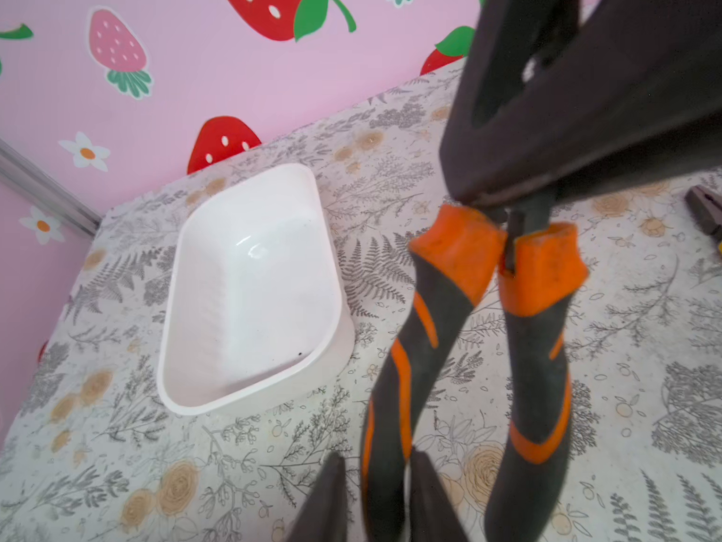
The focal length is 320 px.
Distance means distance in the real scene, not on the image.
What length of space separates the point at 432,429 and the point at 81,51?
61.9cm

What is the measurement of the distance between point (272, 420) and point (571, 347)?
24.1 cm

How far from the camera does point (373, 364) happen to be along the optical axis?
26.4 centimetres

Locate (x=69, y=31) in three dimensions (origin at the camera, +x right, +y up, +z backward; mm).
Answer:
(-372, 288, -454)

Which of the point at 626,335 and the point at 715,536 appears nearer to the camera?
the point at 715,536

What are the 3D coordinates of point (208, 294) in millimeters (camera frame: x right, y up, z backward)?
(-158, -24, -346)

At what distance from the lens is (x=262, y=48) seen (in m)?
0.482

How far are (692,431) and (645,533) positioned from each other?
6.2 cm

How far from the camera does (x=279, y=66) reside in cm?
49.8

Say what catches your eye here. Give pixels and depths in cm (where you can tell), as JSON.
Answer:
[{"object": "orange-handled pliers", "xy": [434, 303]}, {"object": "storage box", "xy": [248, 283], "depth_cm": 36.8}]

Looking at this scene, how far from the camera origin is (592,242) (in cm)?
24.9

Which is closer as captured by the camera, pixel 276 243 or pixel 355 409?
pixel 355 409

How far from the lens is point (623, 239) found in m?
0.240

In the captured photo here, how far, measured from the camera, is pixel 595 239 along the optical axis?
24.9 centimetres

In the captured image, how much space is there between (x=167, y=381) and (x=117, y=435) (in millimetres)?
129

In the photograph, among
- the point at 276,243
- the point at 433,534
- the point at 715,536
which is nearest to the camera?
the point at 433,534

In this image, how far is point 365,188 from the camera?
384 mm

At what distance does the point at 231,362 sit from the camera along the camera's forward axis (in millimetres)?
316
